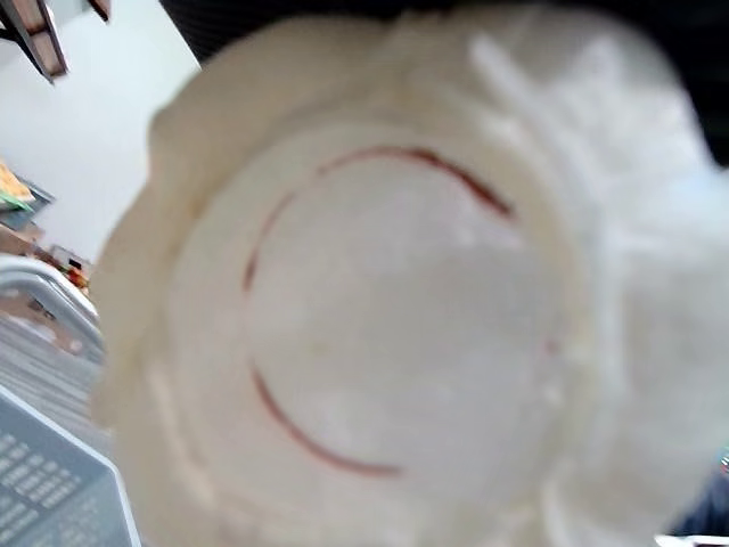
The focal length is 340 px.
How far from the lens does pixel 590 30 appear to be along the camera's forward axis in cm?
7.8

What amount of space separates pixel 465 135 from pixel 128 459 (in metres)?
0.130

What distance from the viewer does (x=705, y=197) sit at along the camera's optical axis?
0.093 m

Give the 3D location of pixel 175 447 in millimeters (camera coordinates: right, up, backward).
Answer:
(-54, -45, -94)

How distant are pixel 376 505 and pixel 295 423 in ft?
0.099

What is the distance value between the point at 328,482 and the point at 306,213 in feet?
0.231

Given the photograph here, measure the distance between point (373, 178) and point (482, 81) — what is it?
0.035 m

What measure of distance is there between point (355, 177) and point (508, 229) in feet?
0.143

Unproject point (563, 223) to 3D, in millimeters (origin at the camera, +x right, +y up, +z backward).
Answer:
(50, 16, -91)

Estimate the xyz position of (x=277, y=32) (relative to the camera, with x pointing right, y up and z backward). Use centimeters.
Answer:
(-1.9, 5.0, -6.8)

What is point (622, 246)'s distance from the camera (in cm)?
9.4

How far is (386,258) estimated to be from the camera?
9.4 centimetres

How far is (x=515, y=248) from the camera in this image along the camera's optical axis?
9.6 cm

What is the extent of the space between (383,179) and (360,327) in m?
0.040

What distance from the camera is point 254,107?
8.3 centimetres

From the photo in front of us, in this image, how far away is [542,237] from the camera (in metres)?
0.094

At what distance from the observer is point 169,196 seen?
0.091 m

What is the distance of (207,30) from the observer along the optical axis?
0.071 meters
